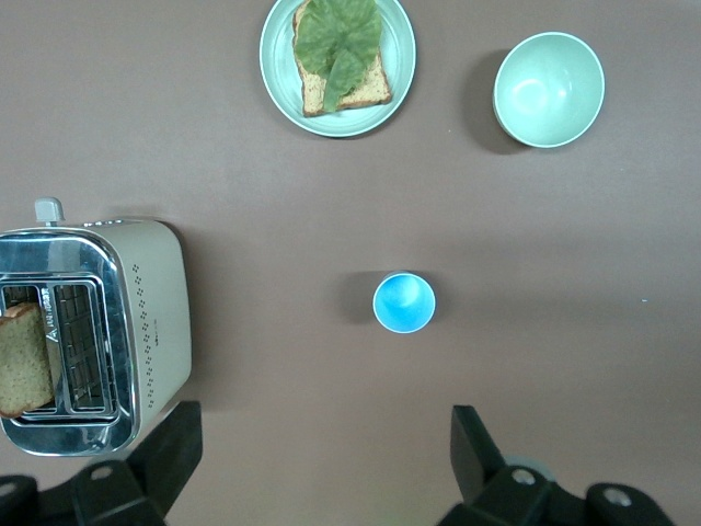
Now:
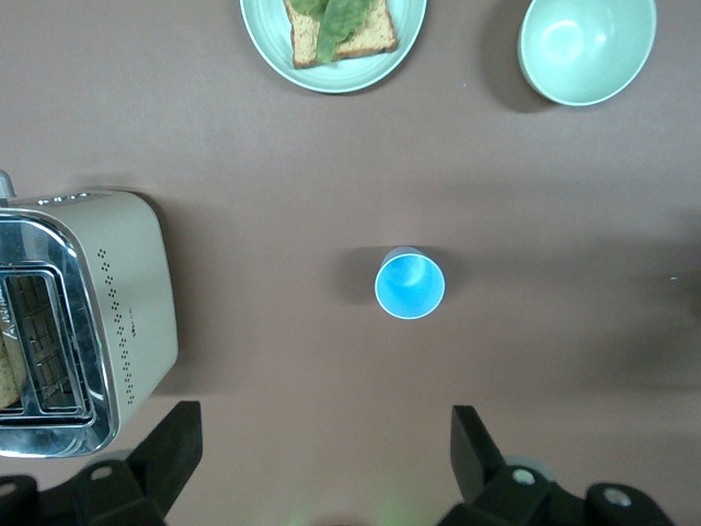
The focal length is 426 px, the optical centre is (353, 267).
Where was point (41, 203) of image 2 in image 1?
[86, 225]
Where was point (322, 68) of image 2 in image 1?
[328, 117]
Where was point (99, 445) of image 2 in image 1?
[120, 445]
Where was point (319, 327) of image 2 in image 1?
[322, 345]
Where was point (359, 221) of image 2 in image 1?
[359, 248]
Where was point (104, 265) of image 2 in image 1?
[137, 279]
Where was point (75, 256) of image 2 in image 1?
[114, 269]
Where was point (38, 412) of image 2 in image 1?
[69, 411]
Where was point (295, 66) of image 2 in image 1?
[304, 115]
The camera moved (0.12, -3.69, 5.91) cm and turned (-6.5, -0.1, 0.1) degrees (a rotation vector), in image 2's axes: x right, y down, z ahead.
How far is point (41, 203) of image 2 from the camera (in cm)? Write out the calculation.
In image 1: (86, 225)
Lens distortion: small
Without the rotation = (86, 225) rotated by (6.5, 0.1, -0.1) degrees = (82, 176)
Parallax in x = 82 - 41 = 41 px
Pixels from centre = 82 - 353 = -271 px
Depth = (focal length * move right - pixels from centre * move ahead) / parallax = (426 * 0.12 - (-271) * 5.91) / 41 = (51.12 - (-1601.61)) / 41 = 1652.73 / 41 = 40.3 cm
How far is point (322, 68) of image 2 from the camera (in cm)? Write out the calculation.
In image 1: (328, 117)
Lens distortion: small
Without the rotation = (328, 117) rotated by (6.5, 0.1, -0.1) degrees = (327, 60)
Parallax in y = 60 - 68 = -8 px, too small to triangulate
Depth by eye: about 47.8 cm
